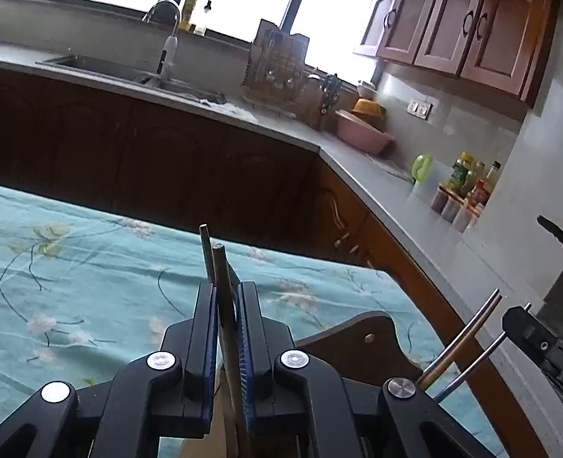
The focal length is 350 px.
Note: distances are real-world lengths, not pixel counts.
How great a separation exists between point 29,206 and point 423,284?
829 mm

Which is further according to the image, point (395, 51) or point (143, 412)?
point (395, 51)

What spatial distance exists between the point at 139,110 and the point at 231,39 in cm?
85.2

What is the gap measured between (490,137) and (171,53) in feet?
5.104

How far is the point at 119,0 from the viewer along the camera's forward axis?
151.1 centimetres

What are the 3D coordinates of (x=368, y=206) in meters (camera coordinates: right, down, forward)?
(0.277, -0.067, 1.076)

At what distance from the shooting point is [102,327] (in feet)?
1.063

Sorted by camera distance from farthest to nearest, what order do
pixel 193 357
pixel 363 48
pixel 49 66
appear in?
pixel 363 48 → pixel 49 66 → pixel 193 357

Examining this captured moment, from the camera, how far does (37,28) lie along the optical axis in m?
1.342

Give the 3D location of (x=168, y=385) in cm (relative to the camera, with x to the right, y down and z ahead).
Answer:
(-2.5, 3.8, 7.3)

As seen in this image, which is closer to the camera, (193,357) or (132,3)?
(193,357)

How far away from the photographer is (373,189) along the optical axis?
45.85 inches

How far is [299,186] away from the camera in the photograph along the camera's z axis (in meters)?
1.554

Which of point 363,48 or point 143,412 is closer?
point 143,412

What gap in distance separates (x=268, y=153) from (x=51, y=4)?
1.524 meters

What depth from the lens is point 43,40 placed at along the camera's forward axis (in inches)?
54.75

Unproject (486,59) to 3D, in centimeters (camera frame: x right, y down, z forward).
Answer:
(78.7, -58.8, 100.0)

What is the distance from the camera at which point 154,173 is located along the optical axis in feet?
4.447

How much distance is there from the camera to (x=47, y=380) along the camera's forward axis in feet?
0.783

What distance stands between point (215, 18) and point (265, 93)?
554mm

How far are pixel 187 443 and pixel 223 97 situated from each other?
172.3 cm

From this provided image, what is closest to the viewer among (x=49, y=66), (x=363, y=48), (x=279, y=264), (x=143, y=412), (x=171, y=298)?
(x=143, y=412)

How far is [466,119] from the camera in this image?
136.7 centimetres
